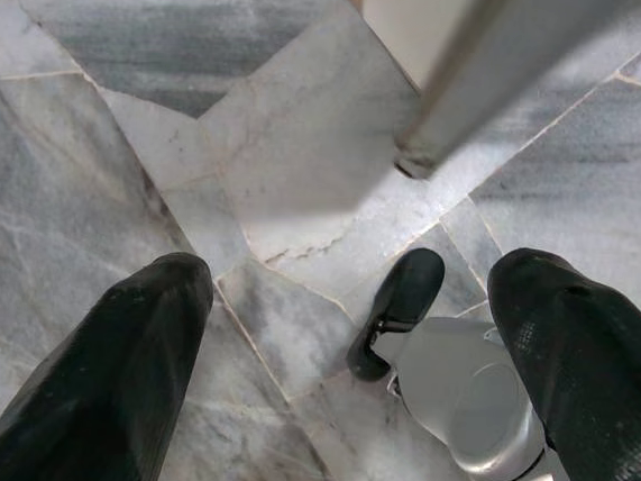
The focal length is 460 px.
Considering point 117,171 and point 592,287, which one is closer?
point 592,287

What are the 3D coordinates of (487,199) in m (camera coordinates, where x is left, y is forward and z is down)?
(-0.229, 0.628, -0.056)

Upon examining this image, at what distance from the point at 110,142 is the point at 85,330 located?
0.660 m

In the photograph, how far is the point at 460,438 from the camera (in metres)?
0.267

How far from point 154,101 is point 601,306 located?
682 mm

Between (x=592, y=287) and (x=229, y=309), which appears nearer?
(x=592, y=287)

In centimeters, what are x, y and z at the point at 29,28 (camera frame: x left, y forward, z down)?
(41.9, 66.6, -30.5)

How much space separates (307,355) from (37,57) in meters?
0.577

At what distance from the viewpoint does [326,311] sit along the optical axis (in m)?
0.644

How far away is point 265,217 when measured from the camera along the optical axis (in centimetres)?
65.4

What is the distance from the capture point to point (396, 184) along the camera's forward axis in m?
0.637

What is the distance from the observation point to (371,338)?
60.1 centimetres

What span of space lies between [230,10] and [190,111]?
15.7 cm

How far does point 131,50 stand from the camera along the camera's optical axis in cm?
67.0

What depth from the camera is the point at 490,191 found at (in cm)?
62.8

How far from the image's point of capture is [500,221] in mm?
626

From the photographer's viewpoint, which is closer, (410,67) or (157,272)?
(157,272)
